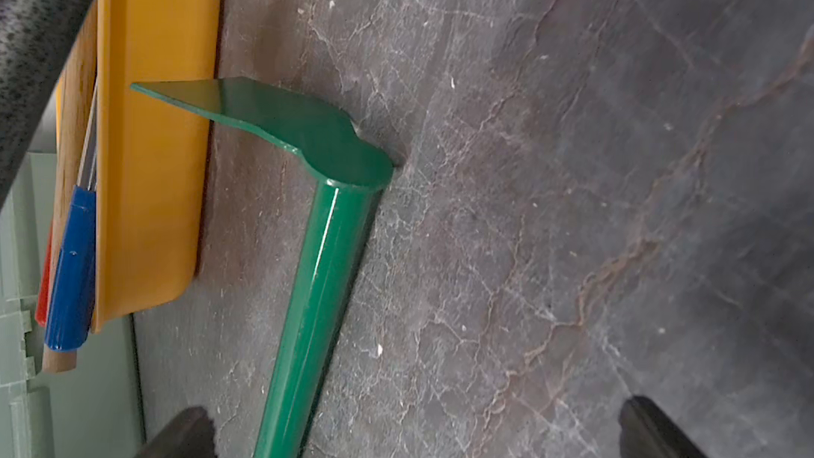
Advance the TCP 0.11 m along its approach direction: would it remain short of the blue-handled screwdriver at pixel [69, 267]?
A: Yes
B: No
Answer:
A
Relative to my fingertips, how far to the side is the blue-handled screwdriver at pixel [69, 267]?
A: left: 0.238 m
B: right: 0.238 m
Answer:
A
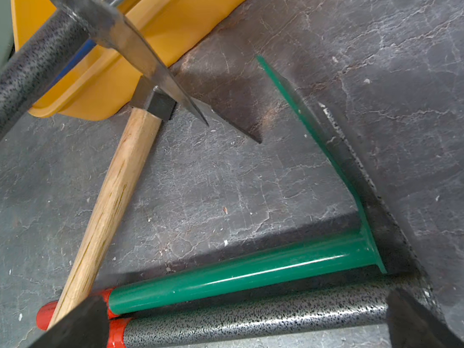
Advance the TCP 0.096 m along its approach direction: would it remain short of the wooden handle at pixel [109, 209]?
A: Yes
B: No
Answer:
A
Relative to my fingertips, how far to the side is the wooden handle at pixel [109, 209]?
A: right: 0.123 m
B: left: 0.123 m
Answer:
B
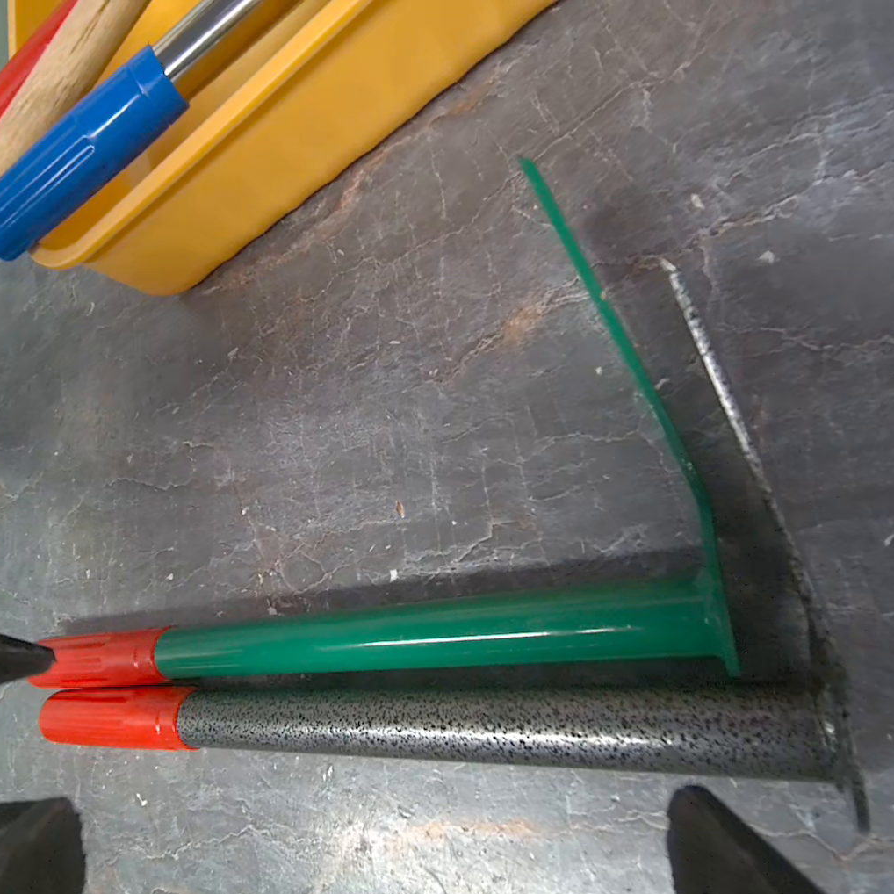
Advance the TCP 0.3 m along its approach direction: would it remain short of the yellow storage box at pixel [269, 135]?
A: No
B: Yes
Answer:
A
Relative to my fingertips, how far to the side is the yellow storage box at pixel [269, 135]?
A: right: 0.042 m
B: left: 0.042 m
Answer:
B
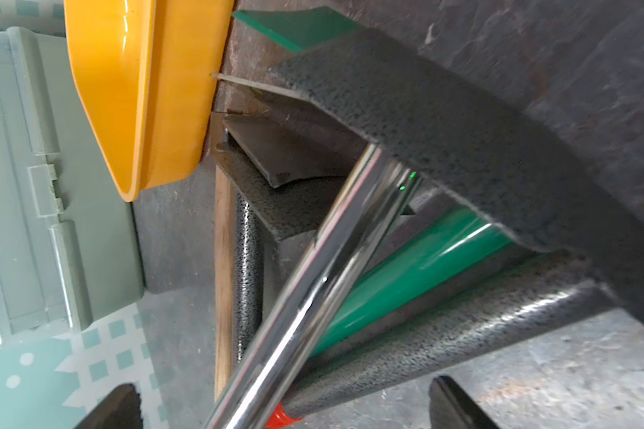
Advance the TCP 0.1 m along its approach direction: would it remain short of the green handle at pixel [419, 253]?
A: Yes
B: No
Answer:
B
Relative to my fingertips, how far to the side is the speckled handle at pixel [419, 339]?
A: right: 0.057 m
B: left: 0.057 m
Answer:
A
